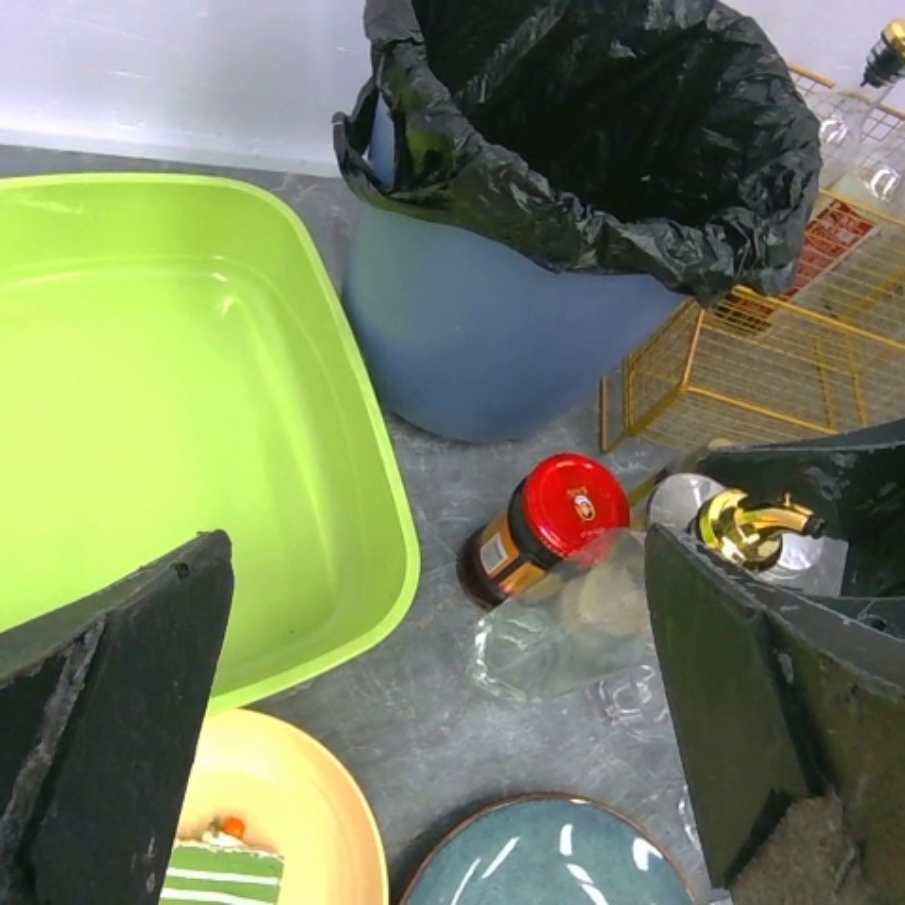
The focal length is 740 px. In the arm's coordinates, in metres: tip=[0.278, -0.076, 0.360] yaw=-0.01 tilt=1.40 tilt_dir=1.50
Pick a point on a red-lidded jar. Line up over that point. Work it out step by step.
Red-lidded jar: pixel (572, 500)
Spot straight below the gripper: (276, 764)
Gap right in the image ≈ 0.144 m
Gap up in the image ≈ 0.132 m
Image right, in the arm's axes = (cos(yaw), sin(yaw)) = (cos(-0.01), sin(-0.01)) = (1.000, -0.010)
Image up, in the arm's axes = (-sin(yaw), cos(yaw)) = (0.010, 1.000)
Move = gap right × image right + gap up × image up = 0.144 × (1.000, -0.010) + 0.132 × (0.010, 1.000) = (0.145, 0.131) m
New position = tip + move = (0.278, -0.076) + (0.145, 0.131) = (0.423, 0.055) m
Length of the move = √(0.145² + 0.131²) = 0.195 m
Lined up to begin with (within 0.02 m)? 0.195 ≥ 0.02, so no
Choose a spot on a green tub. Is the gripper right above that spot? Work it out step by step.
Green tub: pixel (98, 368)
Spot straight below the gripper: (276, 764)
Gap right in the image ≈ -0.149 m
Gap up in the image ≈ 0.253 m
Image right, in the arm's axes = (cos(yaw), sin(yaw)) = (cos(-0.01), sin(-0.01)) = (1.000, -0.010)
Image up, in the arm's axes = (-sin(yaw), cos(yaw)) = (0.010, 1.000)
Move = gap right × image right + gap up × image up = -0.149 × (1.000, -0.010) + 0.253 × (0.010, 1.000) = (-0.146, 0.254) m
New position = tip + move = (0.278, -0.076) + (-0.146, 0.254) = (0.132, 0.178) m
Length of the move = √((-0.146)² + 0.254²) = 0.293 m
Lined up (within 0.02 m)? 0.293 ≥ 0.02, so no
